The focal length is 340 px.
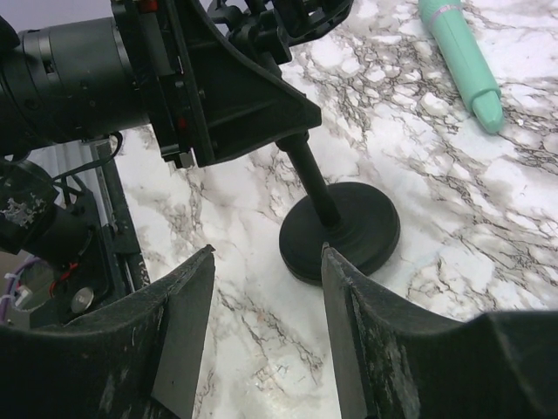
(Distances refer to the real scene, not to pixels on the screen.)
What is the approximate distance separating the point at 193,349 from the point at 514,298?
9.64 inches

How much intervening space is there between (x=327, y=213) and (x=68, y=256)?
32.4cm

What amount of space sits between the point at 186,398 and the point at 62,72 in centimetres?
15.3

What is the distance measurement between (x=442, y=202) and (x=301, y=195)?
5.42 inches

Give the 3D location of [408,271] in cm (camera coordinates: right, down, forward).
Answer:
(10.6, 5.0, 28.6)

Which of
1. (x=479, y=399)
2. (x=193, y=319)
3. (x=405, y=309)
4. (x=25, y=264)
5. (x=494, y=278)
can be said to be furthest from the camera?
(x=25, y=264)

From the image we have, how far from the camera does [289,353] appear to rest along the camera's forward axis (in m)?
0.284

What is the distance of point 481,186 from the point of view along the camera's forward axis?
0.303 metres

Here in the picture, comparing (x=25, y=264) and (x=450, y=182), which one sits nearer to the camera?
(x=450, y=182)

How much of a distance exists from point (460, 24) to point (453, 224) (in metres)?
0.235

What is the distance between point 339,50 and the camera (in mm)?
479

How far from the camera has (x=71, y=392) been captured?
5.1 cm

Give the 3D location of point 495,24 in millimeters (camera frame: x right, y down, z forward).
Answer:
(255, -223, 403)

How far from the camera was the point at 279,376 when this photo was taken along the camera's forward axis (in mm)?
277

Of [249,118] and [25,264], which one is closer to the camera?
[249,118]

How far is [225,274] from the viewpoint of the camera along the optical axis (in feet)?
1.139

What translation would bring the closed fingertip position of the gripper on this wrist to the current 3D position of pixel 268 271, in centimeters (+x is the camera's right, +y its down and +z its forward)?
(-0.6, 3.9, 18.2)

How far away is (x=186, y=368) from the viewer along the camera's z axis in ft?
0.323

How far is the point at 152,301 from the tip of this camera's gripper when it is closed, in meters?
0.067

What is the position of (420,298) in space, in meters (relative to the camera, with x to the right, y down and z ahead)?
(0.111, 0.070, 0.271)

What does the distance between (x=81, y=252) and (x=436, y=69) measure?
481 millimetres

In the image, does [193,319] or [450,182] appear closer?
[193,319]

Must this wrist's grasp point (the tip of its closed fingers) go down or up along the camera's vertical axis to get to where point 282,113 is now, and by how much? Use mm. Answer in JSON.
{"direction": "up", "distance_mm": 79}

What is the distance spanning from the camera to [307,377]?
0.883 feet

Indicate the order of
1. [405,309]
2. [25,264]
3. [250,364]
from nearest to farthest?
[405,309], [250,364], [25,264]

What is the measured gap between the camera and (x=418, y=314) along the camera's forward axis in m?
0.078

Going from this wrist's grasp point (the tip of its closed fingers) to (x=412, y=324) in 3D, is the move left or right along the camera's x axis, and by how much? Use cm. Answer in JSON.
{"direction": "right", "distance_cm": 3.3}
